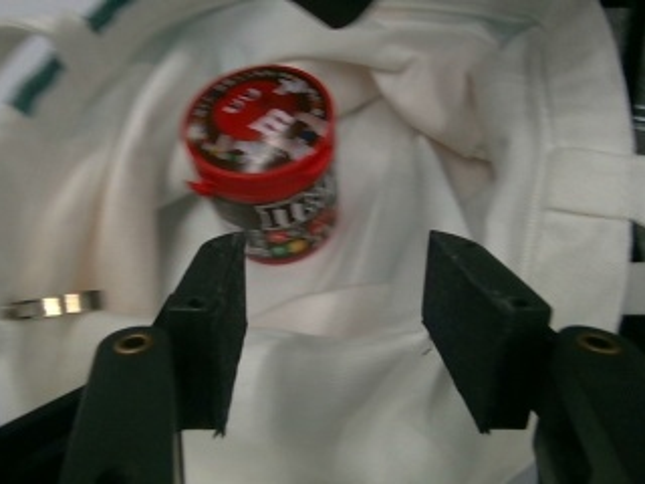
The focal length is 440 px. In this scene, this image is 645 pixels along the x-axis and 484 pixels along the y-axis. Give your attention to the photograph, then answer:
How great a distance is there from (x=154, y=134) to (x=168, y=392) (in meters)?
0.20

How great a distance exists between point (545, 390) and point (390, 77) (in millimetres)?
204

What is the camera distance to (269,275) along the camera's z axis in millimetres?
221

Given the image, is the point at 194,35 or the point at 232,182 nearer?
the point at 232,182

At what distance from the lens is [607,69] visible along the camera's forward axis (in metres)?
0.20

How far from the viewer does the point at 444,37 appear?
0.775 feet

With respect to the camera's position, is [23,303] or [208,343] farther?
[23,303]

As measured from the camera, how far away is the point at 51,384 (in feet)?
0.48

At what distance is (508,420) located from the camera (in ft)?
0.26

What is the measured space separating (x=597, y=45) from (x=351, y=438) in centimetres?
20.5

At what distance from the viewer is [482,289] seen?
3.15 inches

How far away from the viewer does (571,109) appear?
0.21 metres

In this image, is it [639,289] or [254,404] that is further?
[639,289]

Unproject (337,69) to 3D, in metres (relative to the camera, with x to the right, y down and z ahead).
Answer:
(0.008, -0.097, 0.246)

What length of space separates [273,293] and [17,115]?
13.4 centimetres

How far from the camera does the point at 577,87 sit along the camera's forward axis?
0.21 m

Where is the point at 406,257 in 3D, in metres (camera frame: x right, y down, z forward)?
(0.040, 0.007, 0.218)

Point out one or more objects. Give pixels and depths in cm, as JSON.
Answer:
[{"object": "tub", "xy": [267, 160], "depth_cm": 16.4}]
